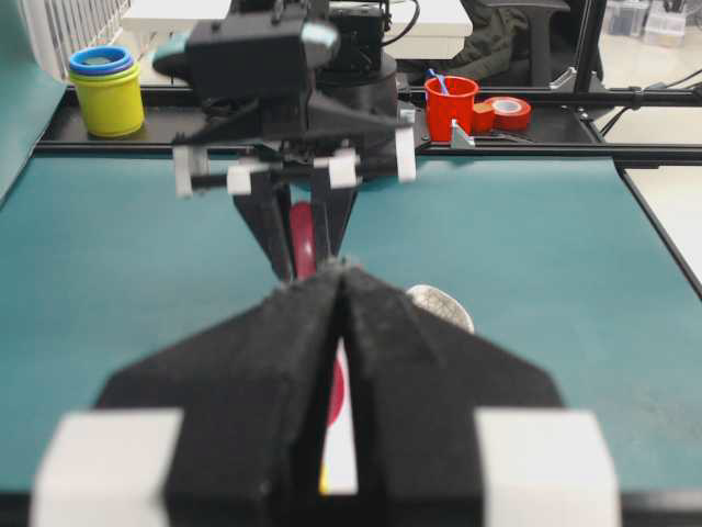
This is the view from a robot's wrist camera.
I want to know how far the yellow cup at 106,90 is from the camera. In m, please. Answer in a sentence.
The yellow cup at 106,90 sits about 0.823 m away.
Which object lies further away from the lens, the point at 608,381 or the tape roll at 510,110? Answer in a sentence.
The tape roll at 510,110 is further away.
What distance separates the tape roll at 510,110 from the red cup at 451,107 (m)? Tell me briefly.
0.102 m or so.
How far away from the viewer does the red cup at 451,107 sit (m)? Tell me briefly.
About 0.840 m from the camera.
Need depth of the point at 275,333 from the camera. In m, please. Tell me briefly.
Depth: 0.081 m.
